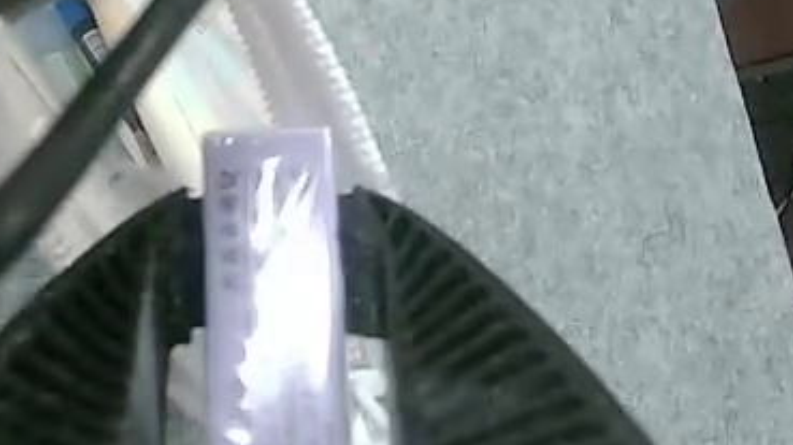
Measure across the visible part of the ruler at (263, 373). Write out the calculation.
Real size ≈ 1.8 cm
Opposite edges: (207, 374), (346, 372)
Apparent size = √((346 - 207)² + (374 - 372)²) = 139 px
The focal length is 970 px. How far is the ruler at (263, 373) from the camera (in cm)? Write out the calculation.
Depth = focal length × real size / apparent size = 970 × 1.8 / 139 = 12.6 cm
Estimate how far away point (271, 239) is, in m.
0.126
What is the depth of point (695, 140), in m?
0.440
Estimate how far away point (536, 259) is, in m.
0.379
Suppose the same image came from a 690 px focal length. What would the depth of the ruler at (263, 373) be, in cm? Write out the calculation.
Depth = focal length × real size / apparent size = 690 × 1.8 / 139 = 8.9 cm
